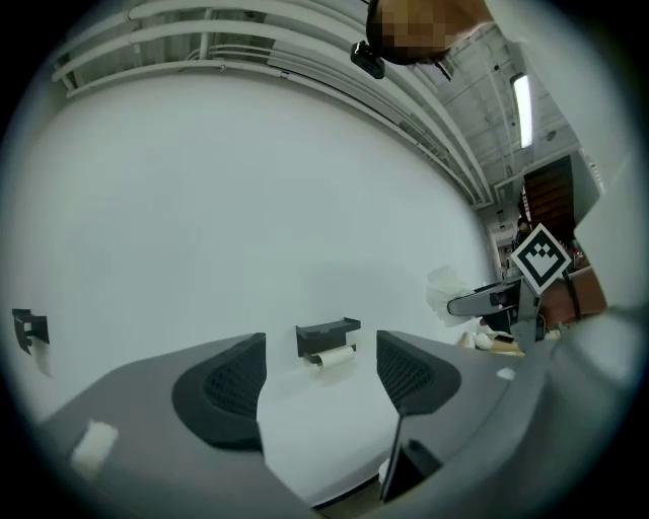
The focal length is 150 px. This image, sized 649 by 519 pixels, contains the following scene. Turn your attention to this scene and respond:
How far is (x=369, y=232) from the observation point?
2.004 ft

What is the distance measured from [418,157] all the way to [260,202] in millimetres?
1660

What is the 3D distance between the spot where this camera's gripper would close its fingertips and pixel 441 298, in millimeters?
194

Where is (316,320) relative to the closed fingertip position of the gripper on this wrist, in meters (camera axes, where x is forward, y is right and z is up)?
(0.318, -0.031, -0.128)

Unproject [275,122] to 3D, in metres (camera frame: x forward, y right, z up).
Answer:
(0.554, -0.230, 0.640)

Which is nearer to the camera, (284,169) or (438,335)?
(284,169)

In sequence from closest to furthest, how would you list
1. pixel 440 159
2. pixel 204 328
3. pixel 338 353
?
1. pixel 204 328
2. pixel 338 353
3. pixel 440 159

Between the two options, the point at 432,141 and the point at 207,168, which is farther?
the point at 432,141

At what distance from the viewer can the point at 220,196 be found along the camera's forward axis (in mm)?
386

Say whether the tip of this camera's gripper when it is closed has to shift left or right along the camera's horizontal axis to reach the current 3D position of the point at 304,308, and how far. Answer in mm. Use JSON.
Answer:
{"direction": "left", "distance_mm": 65}

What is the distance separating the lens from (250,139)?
47.7 centimetres

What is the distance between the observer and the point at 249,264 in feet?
1.260

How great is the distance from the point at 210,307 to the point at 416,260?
866 mm

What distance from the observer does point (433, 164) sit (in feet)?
4.880

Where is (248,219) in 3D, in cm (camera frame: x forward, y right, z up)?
(41.0, -21.9, 11.5)

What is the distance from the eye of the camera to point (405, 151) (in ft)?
3.693

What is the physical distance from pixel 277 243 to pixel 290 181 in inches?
9.55

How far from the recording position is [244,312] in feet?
1.146

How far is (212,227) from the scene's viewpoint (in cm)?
35.9

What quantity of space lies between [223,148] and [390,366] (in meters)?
0.699

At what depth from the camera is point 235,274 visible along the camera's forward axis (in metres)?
0.362

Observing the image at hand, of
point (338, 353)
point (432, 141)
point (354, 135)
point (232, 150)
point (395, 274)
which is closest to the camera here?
point (338, 353)

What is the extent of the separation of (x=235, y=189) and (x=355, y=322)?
0.542m

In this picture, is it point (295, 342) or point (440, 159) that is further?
point (440, 159)

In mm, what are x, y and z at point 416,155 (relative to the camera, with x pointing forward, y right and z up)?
(1246, 932, 1055)

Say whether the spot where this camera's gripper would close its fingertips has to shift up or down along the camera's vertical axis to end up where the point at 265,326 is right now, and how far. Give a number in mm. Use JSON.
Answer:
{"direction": "down", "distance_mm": 123}

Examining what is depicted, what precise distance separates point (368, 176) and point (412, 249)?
0.442 meters
